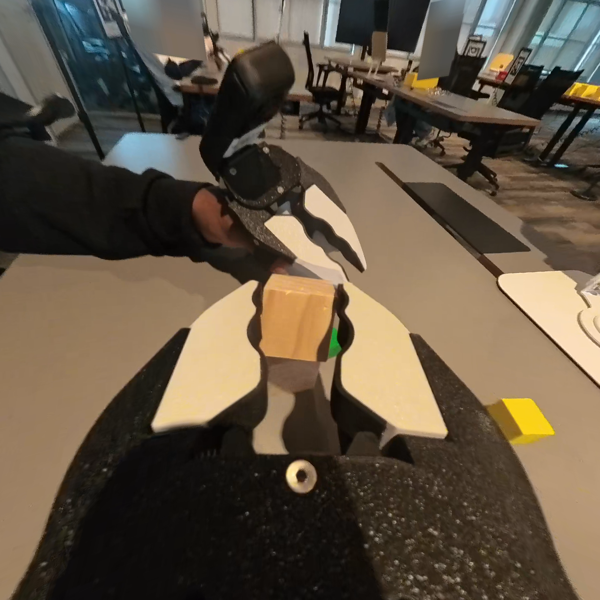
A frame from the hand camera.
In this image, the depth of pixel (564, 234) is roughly 86.3 inches.
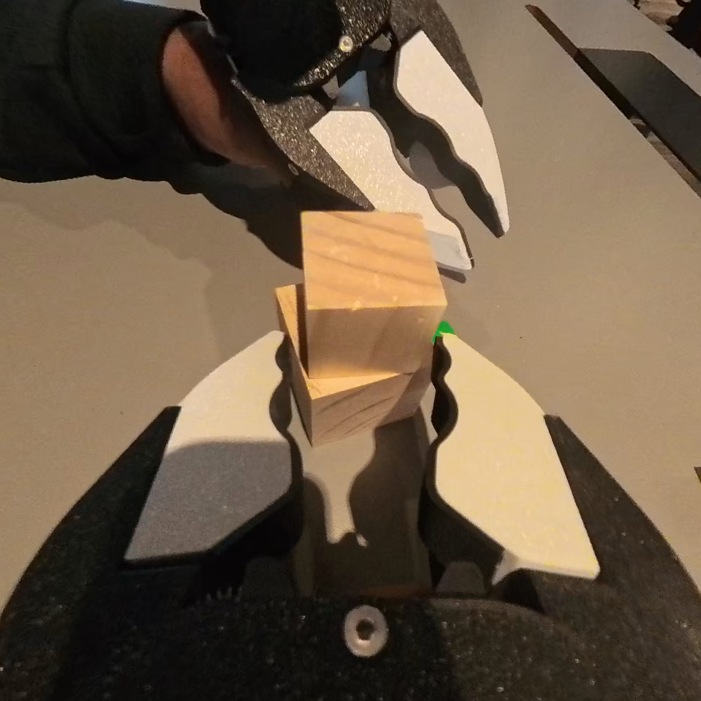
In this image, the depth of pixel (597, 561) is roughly 2.3 inches.
